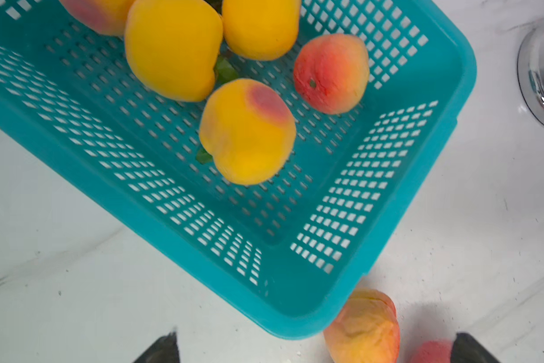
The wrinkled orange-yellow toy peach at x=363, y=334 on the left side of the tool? nope
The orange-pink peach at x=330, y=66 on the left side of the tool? nope
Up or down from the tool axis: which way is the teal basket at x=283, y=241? down
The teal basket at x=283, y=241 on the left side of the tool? yep
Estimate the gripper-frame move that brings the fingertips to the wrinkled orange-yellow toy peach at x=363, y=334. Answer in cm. 4.5 right, 13.0 down, 10.2 forward
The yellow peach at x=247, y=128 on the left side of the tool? yep
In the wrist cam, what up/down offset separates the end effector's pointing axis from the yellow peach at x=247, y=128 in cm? 1.8 up
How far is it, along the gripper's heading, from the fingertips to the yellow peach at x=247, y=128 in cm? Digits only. 15.2
